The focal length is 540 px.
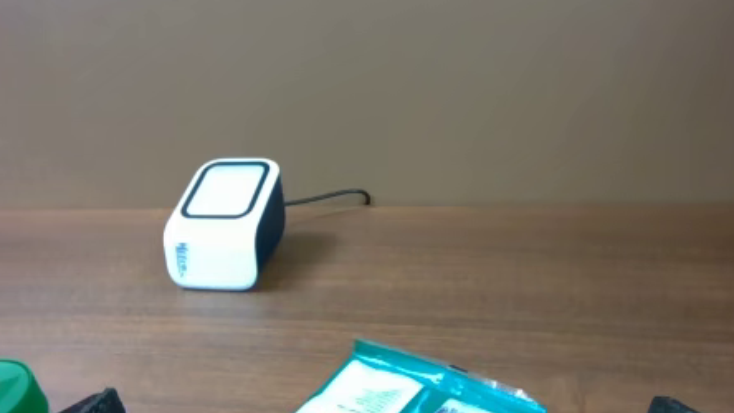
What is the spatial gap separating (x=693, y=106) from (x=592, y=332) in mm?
300

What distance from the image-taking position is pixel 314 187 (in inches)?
25.71

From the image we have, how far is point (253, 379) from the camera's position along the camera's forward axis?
379 mm

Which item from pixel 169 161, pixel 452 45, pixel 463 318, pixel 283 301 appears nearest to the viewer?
pixel 463 318

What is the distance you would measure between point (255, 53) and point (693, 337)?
0.495 meters

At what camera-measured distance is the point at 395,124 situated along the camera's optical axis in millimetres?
604

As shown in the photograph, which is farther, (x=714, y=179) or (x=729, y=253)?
(x=714, y=179)

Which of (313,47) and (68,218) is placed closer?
(313,47)

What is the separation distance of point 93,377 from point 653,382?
0.394m

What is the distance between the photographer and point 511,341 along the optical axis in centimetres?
39.1

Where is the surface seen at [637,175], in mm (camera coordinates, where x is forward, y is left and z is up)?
(582, -299, 34)

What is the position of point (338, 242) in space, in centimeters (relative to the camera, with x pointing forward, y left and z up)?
(56.5, 3.0, -3.8)

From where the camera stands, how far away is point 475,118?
1.921 ft

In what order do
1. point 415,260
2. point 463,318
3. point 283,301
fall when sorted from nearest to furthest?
1. point 463,318
2. point 283,301
3. point 415,260

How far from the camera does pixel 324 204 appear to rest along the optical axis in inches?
25.99

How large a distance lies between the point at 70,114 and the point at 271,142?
25.4 cm

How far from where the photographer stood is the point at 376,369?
35.7 cm

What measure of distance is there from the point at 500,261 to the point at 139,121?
45.3 cm

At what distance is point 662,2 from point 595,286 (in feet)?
0.936

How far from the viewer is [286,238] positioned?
0.584m

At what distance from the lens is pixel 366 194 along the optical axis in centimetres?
64.6

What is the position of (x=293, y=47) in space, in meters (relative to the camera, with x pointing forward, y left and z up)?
(0.586, 0.079, 0.171)
